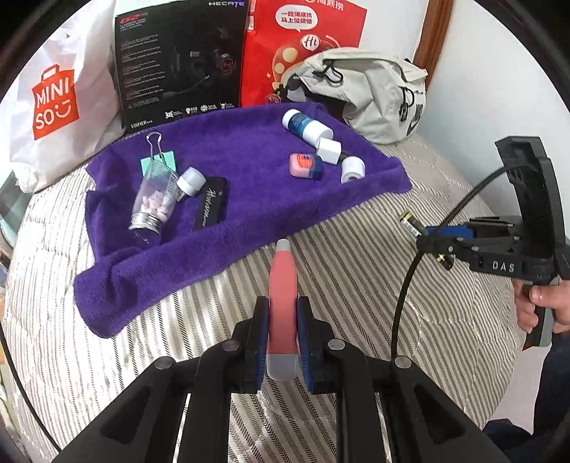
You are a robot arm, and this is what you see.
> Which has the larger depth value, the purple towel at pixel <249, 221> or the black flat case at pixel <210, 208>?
the black flat case
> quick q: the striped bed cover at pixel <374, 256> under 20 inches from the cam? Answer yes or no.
yes
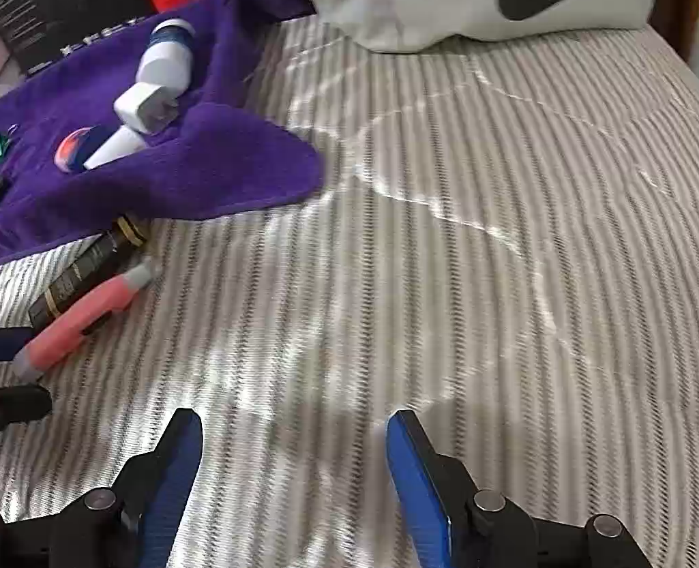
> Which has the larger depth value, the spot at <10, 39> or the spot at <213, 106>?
the spot at <10, 39>
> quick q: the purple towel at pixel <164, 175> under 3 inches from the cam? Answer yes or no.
no
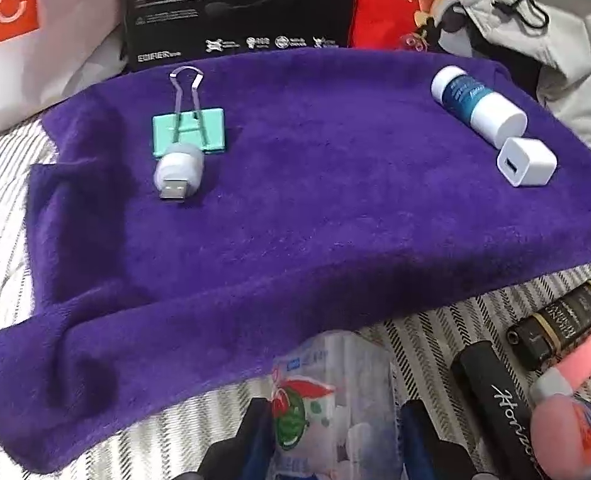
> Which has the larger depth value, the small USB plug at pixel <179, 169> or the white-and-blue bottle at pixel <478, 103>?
the white-and-blue bottle
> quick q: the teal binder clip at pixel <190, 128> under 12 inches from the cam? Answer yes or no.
yes
